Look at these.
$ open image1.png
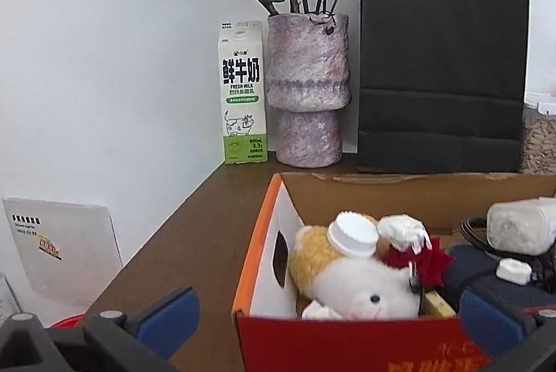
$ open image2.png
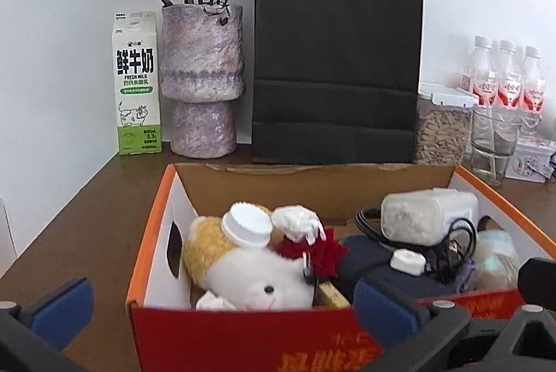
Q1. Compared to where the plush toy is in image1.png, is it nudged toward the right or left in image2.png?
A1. left

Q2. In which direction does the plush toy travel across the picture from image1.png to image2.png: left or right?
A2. left

